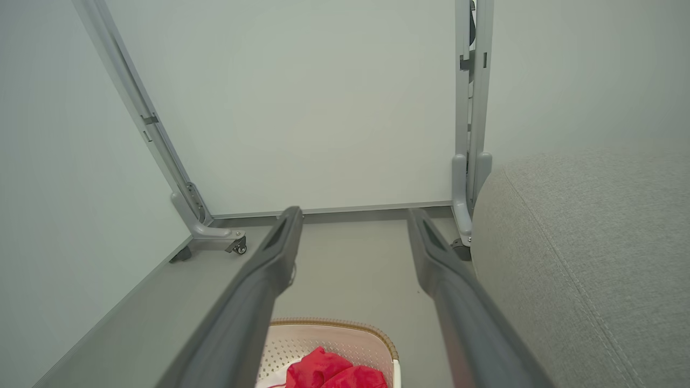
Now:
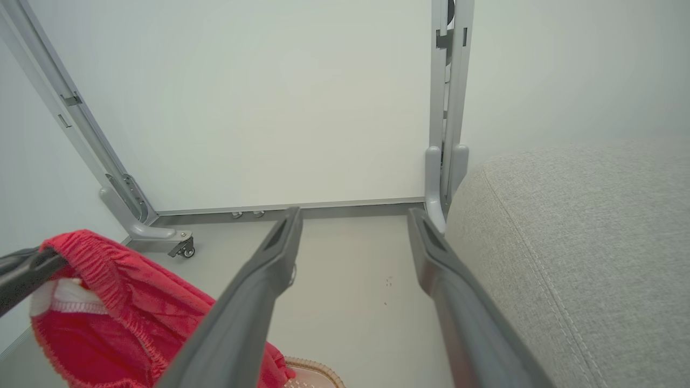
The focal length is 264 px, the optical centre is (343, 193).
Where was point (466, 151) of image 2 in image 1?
[489, 158]
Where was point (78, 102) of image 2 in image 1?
[155, 121]
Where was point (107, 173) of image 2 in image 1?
[175, 181]
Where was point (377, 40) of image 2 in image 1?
[408, 65]
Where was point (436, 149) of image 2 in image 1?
[462, 156]
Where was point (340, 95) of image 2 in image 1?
[376, 111]
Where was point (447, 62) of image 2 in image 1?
[470, 80]
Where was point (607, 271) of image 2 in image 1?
[595, 232]
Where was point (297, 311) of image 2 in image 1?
[340, 298]
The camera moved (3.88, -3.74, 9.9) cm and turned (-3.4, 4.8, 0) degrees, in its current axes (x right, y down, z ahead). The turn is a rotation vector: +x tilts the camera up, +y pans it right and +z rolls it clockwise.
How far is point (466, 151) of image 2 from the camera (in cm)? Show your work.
Same point in image 1: (489, 158)
Lens distortion: small
With the camera's turn undone = (489, 158) rotated by (3.4, -4.8, 0) degrees = (463, 144)
Parallax in y = 144 - 151 = -7 px, too small to triangulate
Depth by eye ≈ 66.8 cm
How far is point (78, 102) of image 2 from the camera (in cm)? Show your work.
Same point in image 1: (155, 121)
Lens distortion: too large to triangulate
Depth by eye ≈ 71.0 cm
